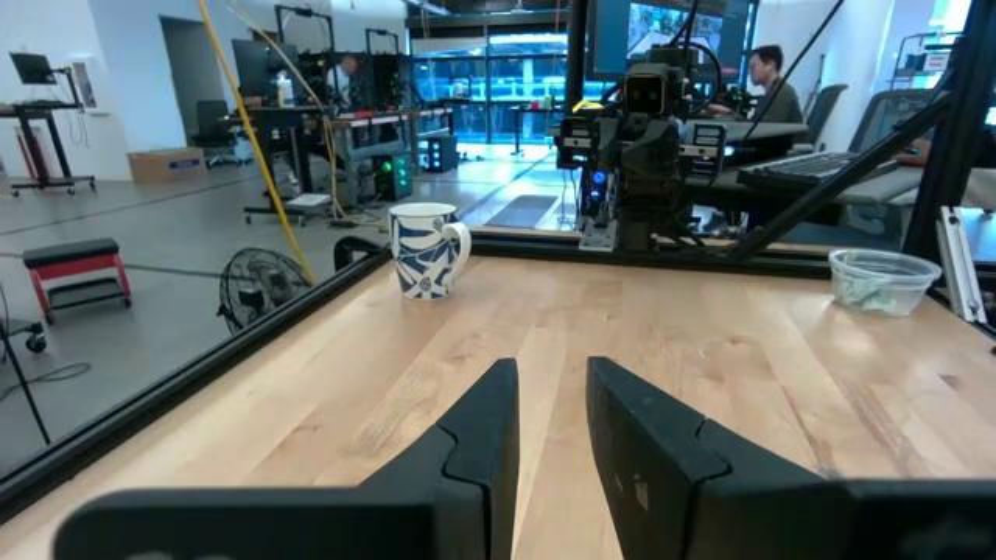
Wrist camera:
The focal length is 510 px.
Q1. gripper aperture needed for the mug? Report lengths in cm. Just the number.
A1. 9.4

